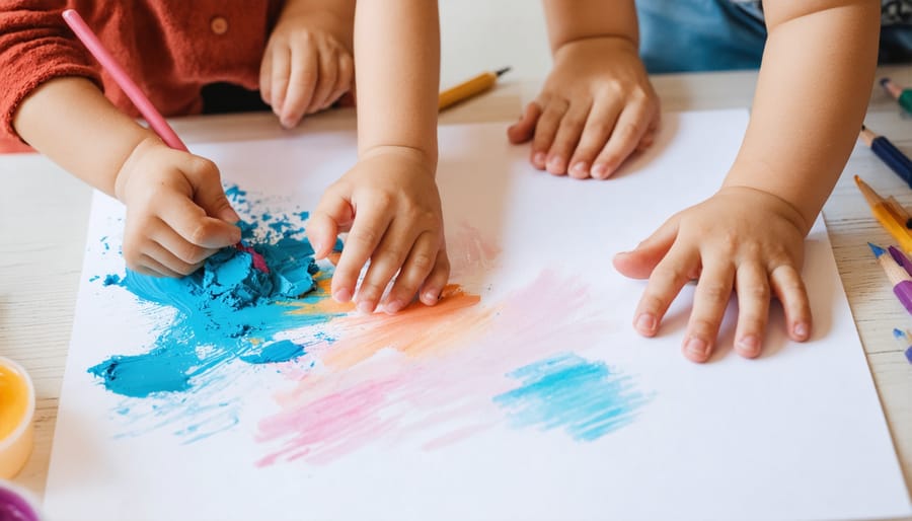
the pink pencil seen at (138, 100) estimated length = 6.3 inches
